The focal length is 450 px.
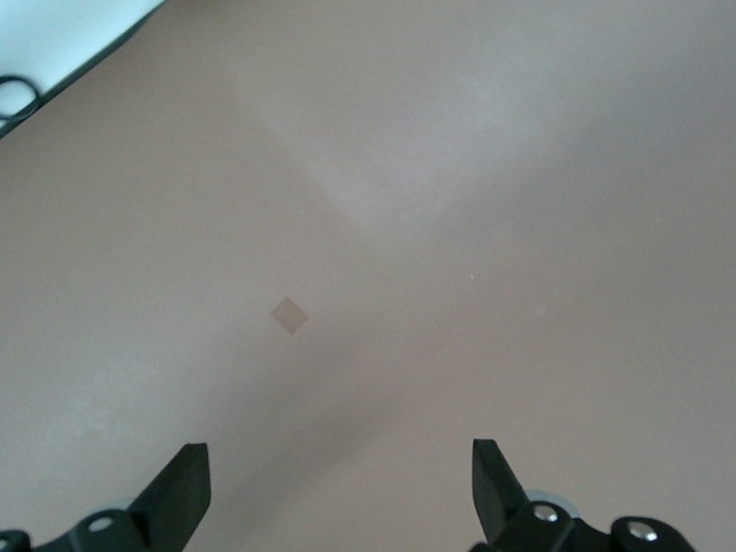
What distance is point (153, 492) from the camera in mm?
118

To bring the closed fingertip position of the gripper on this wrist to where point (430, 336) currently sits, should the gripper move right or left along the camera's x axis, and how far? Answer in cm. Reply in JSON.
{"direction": "right", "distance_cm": 6.8}

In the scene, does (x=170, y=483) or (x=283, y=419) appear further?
(x=283, y=419)

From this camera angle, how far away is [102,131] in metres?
0.401

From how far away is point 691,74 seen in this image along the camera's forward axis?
0.426m

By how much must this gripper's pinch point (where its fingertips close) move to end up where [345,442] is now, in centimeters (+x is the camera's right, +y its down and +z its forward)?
(-1.5, 9.6, 27.2)

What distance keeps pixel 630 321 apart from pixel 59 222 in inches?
21.84

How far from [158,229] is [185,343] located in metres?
0.109

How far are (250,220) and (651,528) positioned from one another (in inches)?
14.97

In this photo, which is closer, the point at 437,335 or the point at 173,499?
the point at 173,499

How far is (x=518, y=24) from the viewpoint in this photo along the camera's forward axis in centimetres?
41.3

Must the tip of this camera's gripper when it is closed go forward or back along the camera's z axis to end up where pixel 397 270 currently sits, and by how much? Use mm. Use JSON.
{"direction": "forward", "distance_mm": 262}

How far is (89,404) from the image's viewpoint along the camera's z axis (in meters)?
0.420

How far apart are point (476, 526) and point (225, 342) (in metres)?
0.313

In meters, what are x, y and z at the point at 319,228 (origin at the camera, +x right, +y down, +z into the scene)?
(-0.049, -0.049, 0.418)

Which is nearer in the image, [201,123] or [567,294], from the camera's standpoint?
[201,123]

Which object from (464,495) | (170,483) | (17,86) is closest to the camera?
(170,483)

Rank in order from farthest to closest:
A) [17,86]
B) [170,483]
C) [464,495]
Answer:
[464,495], [17,86], [170,483]

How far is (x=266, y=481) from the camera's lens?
17.14 inches

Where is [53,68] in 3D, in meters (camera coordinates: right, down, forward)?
(-0.267, -0.179, 0.372)

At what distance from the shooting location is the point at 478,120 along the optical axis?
419 mm

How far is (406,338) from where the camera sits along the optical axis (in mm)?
432

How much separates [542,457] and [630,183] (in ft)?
0.938

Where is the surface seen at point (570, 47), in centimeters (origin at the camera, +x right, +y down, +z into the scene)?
(18.9, -22.1, 41.8)

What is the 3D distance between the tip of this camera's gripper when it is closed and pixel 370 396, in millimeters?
275

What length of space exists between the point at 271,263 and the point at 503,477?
332mm

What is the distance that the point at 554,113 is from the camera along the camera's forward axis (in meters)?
0.422
